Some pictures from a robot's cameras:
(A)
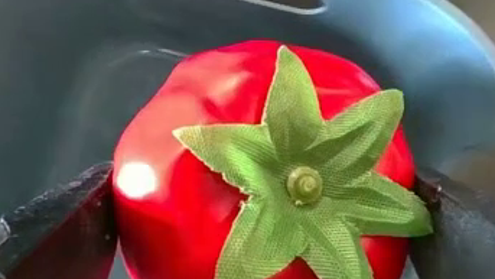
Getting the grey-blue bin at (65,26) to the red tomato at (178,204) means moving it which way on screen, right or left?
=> Right.
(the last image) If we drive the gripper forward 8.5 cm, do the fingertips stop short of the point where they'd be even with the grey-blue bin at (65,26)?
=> No.
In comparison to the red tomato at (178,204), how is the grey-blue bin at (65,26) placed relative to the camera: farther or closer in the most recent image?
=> Farther.
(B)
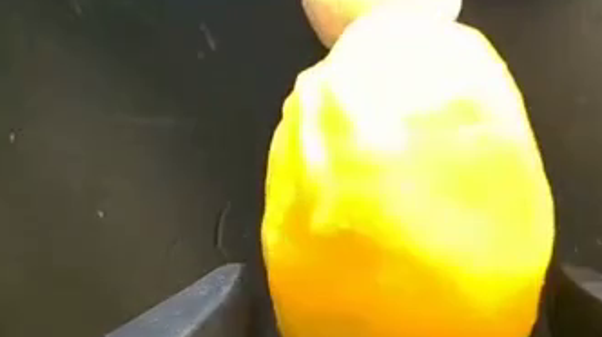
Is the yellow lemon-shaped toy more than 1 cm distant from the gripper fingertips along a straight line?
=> Yes.
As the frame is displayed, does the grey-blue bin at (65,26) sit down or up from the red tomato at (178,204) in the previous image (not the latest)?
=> Up.
